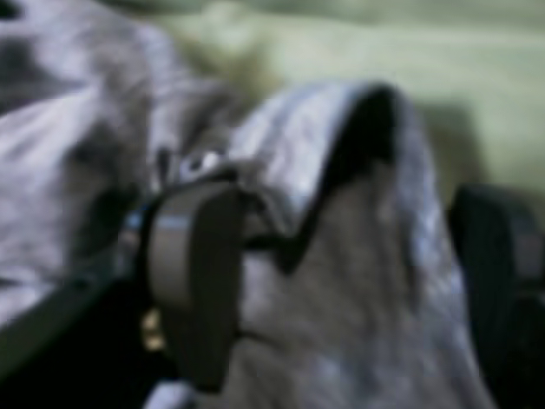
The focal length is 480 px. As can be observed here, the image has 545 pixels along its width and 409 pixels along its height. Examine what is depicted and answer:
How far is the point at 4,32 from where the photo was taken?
13.0 centimetres

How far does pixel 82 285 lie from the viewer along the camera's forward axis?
8.4 cm

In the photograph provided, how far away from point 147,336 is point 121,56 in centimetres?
7.0

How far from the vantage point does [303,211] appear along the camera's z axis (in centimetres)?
10.2

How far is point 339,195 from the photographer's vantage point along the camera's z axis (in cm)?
10.4

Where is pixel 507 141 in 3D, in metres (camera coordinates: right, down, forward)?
(0.056, -0.015, 0.108)

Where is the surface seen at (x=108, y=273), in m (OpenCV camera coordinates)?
(-0.027, 0.012, 0.086)

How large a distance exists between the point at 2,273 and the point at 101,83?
5.2 centimetres

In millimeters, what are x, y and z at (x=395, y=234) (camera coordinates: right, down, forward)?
(27, 6, 100)

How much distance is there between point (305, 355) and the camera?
3.88 inches

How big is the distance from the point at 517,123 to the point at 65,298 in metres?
0.10

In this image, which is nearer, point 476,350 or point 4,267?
point 476,350

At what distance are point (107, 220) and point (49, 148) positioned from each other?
0.065ft

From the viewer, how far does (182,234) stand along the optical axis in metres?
0.08

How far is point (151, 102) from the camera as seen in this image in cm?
12.1

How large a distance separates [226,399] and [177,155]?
5.6 centimetres

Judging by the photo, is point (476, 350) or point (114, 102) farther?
point (114, 102)

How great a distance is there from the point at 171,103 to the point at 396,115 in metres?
0.05

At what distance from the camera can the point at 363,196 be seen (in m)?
0.10

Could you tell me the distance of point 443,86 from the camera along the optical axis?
11.6 cm
